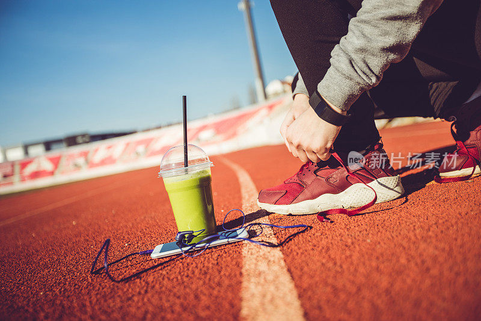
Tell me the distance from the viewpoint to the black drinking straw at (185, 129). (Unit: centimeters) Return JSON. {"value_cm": 46.8}
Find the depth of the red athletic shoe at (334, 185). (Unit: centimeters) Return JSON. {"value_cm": 49.8}
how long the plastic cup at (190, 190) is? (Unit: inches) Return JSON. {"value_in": 5.7}
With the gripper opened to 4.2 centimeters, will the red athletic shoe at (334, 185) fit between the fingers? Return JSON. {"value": false}
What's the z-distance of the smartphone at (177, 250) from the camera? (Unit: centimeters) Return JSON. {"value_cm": 44.2}
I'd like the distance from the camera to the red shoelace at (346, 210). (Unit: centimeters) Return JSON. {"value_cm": 46.4}
